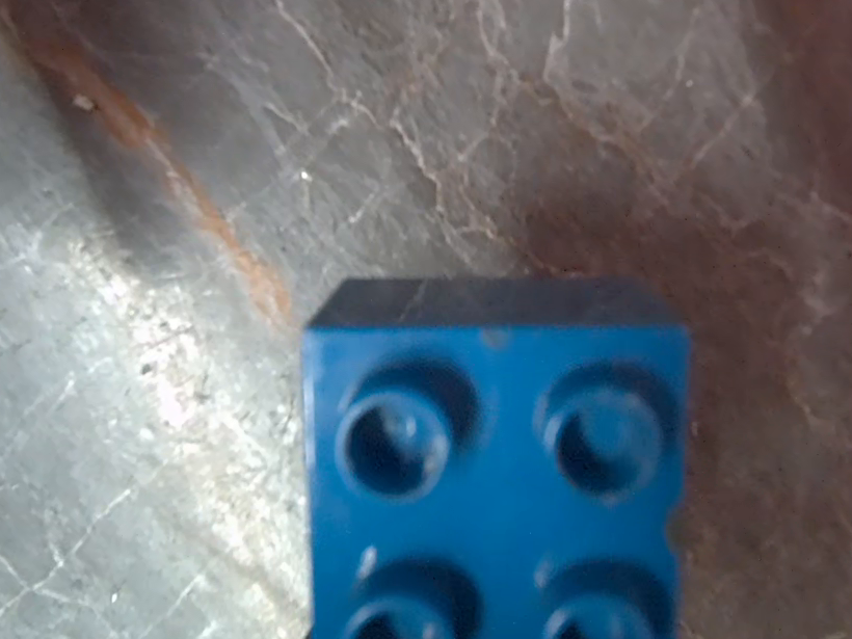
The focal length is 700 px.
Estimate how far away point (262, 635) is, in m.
0.122
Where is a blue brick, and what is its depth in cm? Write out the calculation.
Position in the image: (494, 400)
Opposite edges: (310, 494), (680, 494)
Apparent size = 680 - 310 = 370 px
True size: about 3.1 cm
Depth = focal length * true size / apparent size = 700 * 3.1 / 370 = 5.9 cm
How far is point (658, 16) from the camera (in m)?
0.110
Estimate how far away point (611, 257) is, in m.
0.115
